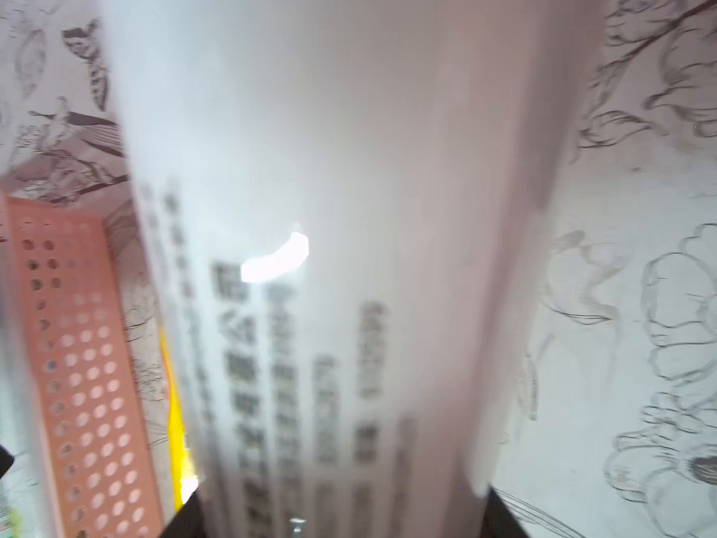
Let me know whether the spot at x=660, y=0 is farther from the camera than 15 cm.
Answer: yes
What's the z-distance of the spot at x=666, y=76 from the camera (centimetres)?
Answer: 20 cm
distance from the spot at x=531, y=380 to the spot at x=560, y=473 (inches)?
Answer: 2 in
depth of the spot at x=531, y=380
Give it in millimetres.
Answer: 226 mm
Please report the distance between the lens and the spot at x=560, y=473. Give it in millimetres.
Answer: 224 mm
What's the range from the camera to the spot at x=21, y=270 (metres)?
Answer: 0.25 m
